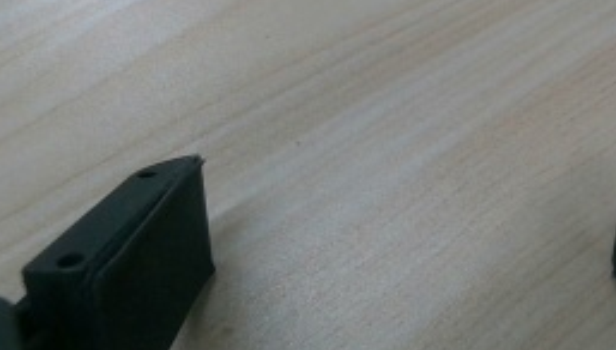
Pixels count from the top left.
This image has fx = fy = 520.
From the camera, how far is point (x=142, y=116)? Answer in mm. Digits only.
125
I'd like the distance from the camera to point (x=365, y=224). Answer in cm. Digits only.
10.9
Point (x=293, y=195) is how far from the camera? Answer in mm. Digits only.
113
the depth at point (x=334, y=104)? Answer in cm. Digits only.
12.2
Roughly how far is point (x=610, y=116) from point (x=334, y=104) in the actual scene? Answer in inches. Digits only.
2.6
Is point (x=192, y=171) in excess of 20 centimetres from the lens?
No
